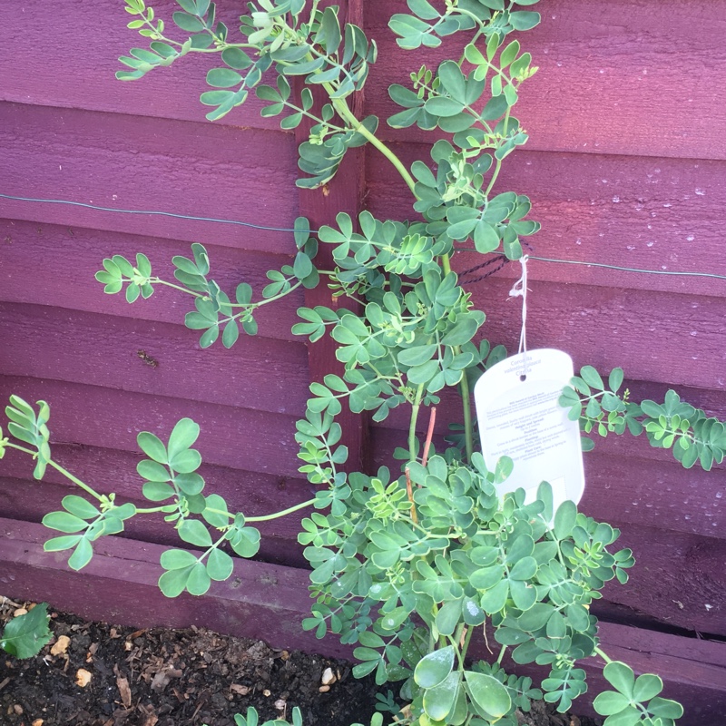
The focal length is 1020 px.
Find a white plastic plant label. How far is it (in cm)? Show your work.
Location: (532, 423)
Opposite edges: (514, 356), (555, 508)
Apparent size = √((555 − 514)² + (508 − 356)²) = 157 px
True size ≈ 13.1 cm
Distance = focal length × true size ÷ apparent size = 1020 × 13.1 ÷ 157 = 85.1 cm
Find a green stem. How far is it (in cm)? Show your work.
Location: (374, 142)
Opposite edges: (333, 99), (417, 198)
Apparent size = √((417 − 333)² + (198 − 99)²) = 130 px
True size ≈ 9.9 cm
Distance = focal length × true size ÷ apparent size = 1020 × 9.9 ÷ 130 = 77.7 cm
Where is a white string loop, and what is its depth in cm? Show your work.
Location: (523, 294)
Opposite edges: (521, 257), (523, 352)
Apparent size = √((523 − 521)² + (352 − 257)²) = 95 px
True size ≈ 7.8 cm
Distance = focal length × true size ÷ apparent size = 1020 × 7.8 ÷ 95 = 83.7 cm
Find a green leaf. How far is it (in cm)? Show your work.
Location: (488, 694)
Opposite edges: (466, 671), (505, 712)
Apparent size = √((505 − 466)² + (712 − 671)²) = 57 px
True size ≈ 4.0 cm
Distance = focal length × true size ÷ apparent size = 1020 × 4.0 ÷ 57 = 71.6 cm
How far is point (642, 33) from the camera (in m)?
0.76
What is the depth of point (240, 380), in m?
1.04
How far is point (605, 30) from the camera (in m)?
0.77
